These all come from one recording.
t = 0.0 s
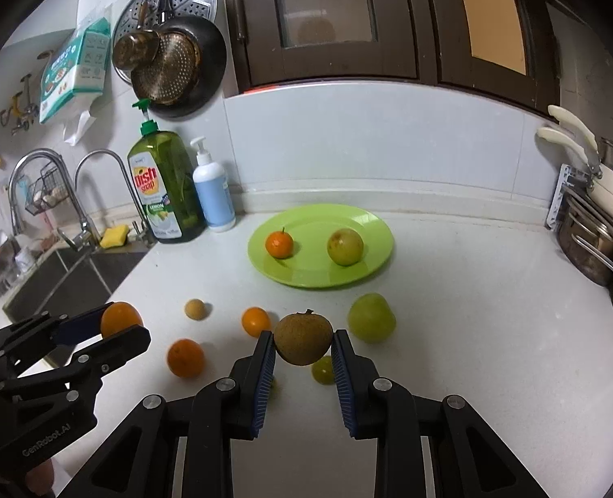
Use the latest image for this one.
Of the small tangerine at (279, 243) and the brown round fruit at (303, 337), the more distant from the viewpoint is the small tangerine.
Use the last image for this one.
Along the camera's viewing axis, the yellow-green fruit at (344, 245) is 12.4in out.
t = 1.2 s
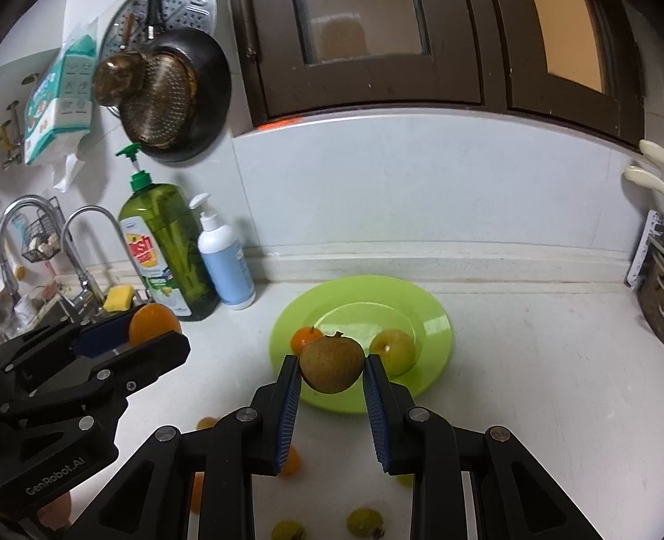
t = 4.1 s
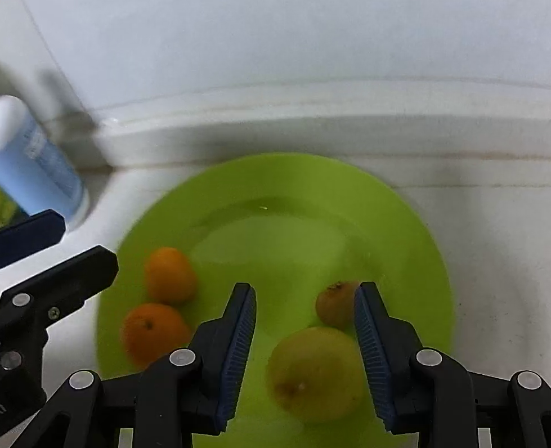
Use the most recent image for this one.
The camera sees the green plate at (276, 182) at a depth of 9.5in.
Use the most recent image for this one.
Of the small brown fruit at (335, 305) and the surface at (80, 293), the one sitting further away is the small brown fruit at (335, 305).
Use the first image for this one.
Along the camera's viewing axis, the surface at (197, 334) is 10.6in out.
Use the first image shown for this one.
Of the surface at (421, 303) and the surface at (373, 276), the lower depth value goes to the surface at (421, 303).
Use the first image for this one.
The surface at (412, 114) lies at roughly 14.5in from the camera.
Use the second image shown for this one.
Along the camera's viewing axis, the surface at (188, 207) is 14.5in out.
